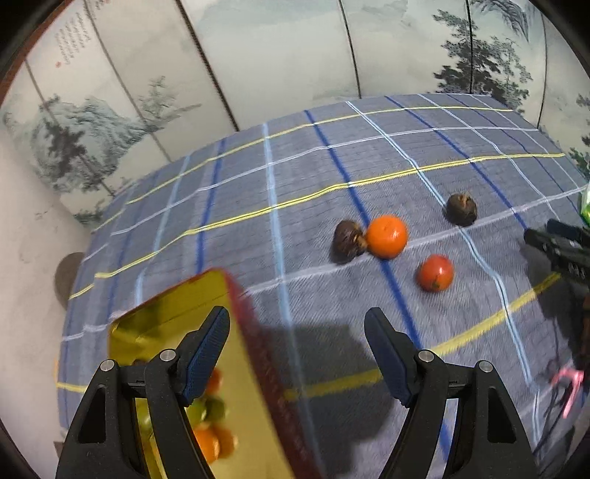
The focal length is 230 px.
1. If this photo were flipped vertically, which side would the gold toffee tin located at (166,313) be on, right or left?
left
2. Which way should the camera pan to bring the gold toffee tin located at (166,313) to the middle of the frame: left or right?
left
